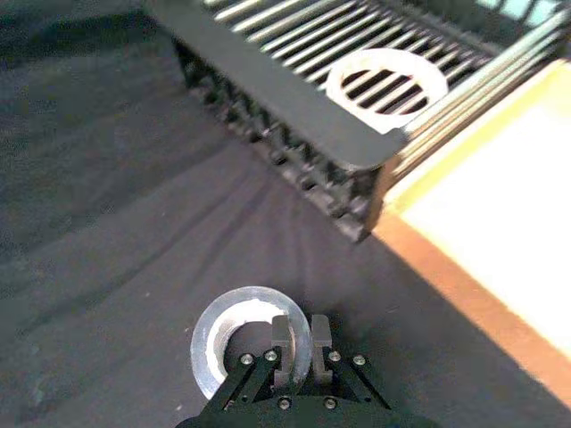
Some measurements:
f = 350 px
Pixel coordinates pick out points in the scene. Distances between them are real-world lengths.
(1) Give me the direct distance from the spot at (260,181) to the spot at (482,312).
Solution: 168 millimeters
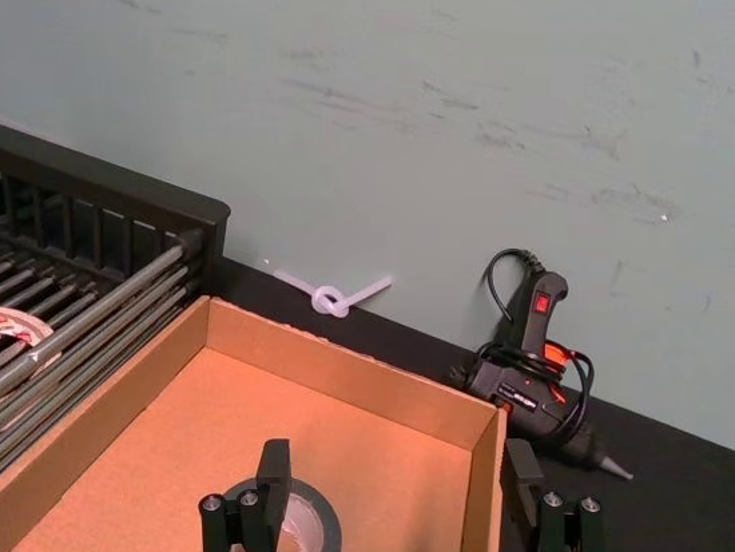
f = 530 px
(2) Give me the direct distance from the spot at (531,39) to the spot at (26,289).
Solution: 352 millimeters
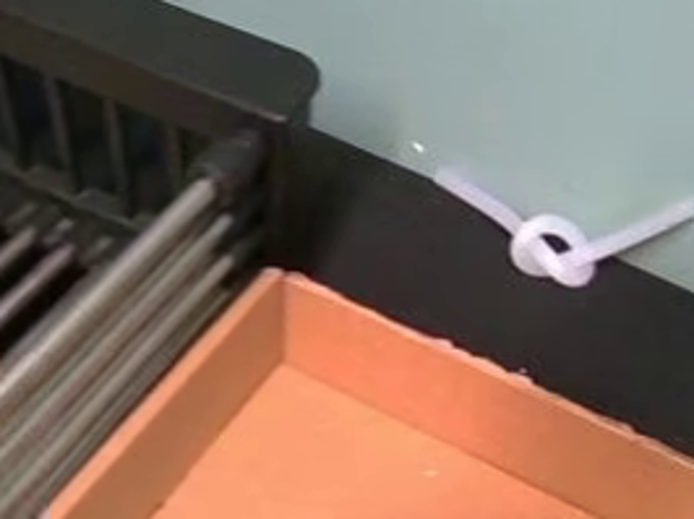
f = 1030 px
(3) Give me the direct distance from the spot at (538,413) to the spot at (510,45).
Solution: 132 millimeters
